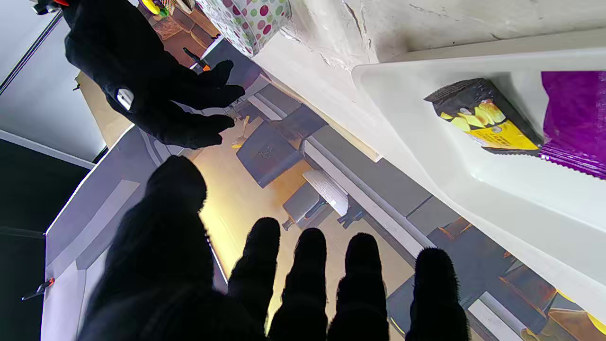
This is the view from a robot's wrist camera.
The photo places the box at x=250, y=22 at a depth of 33.3 cm.
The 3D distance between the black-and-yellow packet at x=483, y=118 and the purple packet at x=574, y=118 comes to 5.4 cm.
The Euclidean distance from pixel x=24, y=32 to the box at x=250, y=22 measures 334.0 cm.
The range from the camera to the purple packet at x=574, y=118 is 12.6 cm.
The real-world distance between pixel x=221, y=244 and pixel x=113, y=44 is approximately 51.9 cm.
